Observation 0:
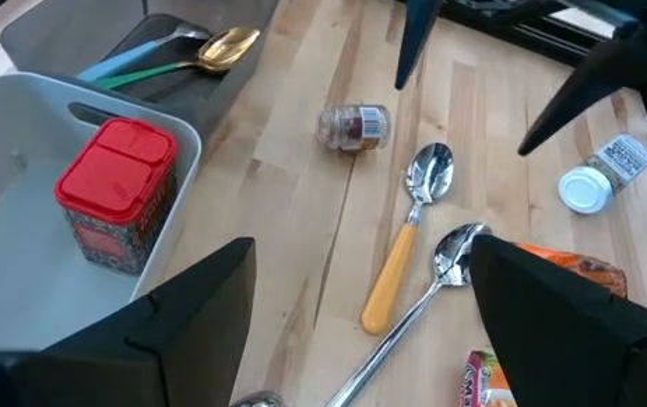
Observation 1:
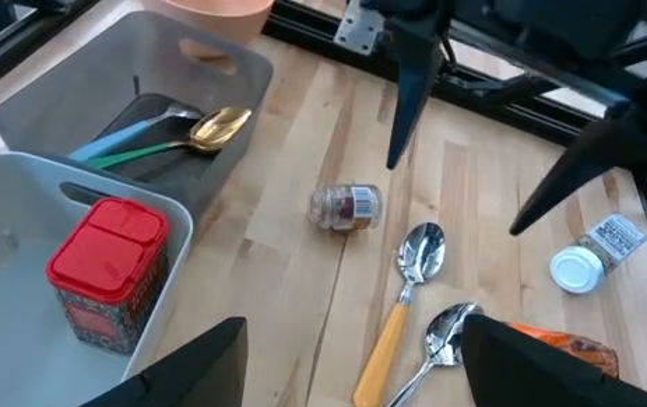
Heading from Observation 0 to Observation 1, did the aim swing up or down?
Up.

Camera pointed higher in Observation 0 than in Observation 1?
No.

